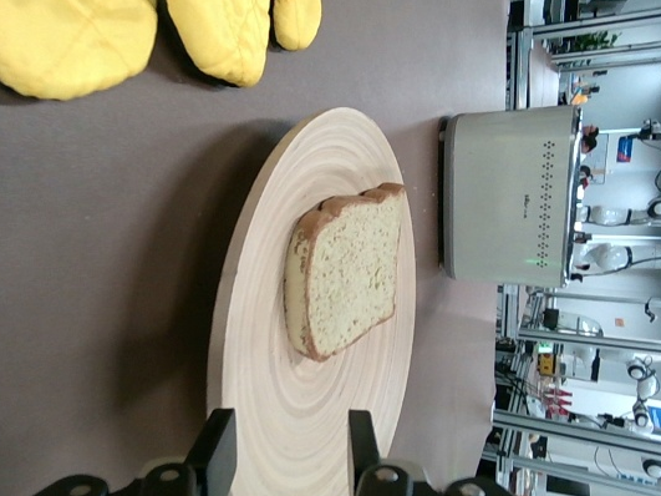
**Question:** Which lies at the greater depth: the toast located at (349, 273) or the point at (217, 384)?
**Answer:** The toast located at (349, 273).

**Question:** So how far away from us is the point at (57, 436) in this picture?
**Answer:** Approximately 7.3 inches.

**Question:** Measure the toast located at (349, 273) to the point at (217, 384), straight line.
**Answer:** Approximately 6.2 inches.

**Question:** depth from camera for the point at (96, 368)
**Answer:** Approximately 7.9 inches.

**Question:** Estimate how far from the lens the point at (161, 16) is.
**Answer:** Approximately 8.8 inches.

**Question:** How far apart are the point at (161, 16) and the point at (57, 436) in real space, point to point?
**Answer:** Approximately 7.4 inches.

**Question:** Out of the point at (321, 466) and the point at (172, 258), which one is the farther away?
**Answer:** The point at (321, 466).

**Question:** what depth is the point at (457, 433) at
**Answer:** Approximately 37.8 inches.

